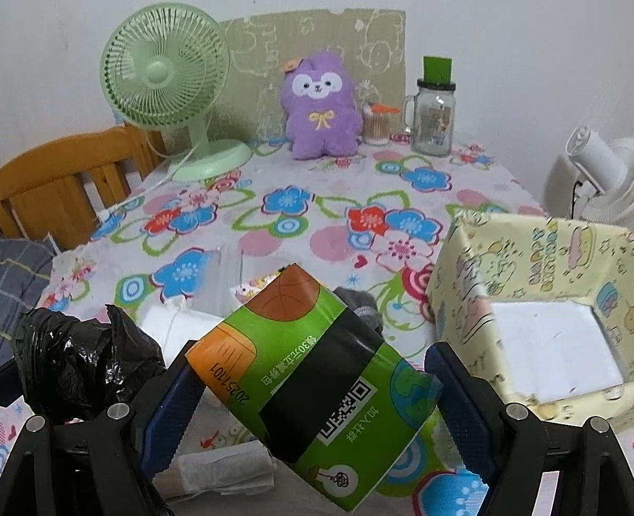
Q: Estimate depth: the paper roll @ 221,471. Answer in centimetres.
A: 16.3 cm
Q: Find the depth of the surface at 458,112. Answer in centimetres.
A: 62.1 cm
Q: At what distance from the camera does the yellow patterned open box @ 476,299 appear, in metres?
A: 0.155 m
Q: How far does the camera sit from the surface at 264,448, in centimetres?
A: 17.3 cm
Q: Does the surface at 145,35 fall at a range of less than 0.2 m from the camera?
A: No
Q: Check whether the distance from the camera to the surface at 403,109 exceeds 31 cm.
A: Yes
